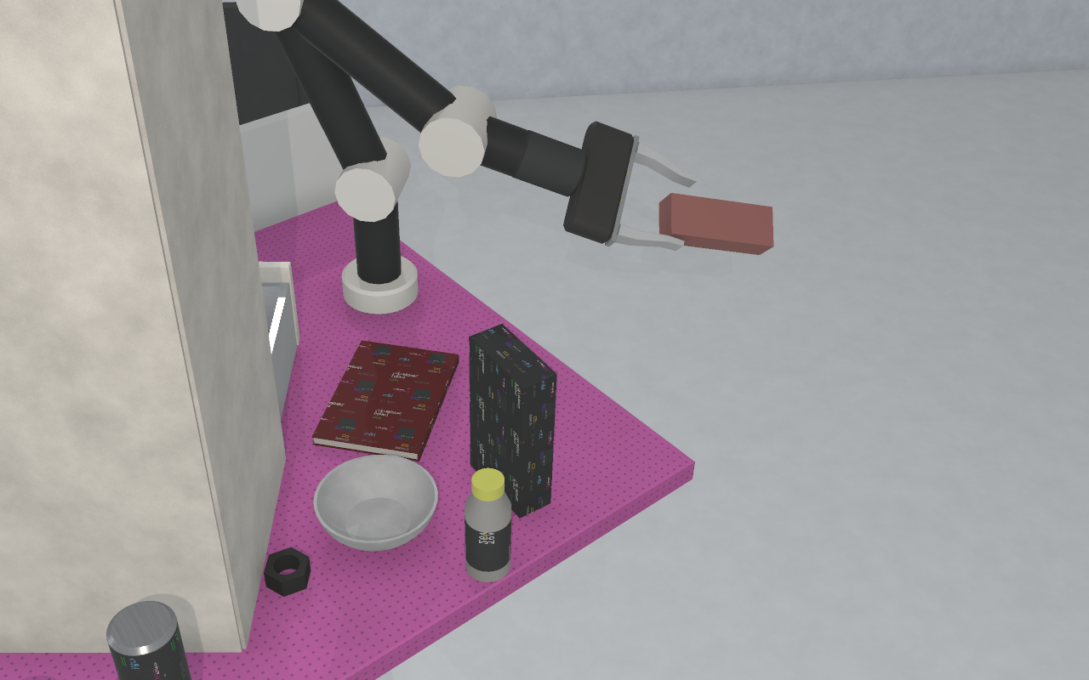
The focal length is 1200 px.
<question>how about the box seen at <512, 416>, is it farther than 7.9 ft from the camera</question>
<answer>No</answer>
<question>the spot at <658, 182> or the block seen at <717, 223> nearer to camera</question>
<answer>The block seen at <717, 223></answer>
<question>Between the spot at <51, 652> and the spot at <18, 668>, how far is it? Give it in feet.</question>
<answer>0.1 ft</answer>
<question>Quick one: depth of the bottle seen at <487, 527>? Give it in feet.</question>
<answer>3.6 ft</answer>
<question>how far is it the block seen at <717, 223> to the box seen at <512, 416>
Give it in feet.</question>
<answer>1.2 ft</answer>
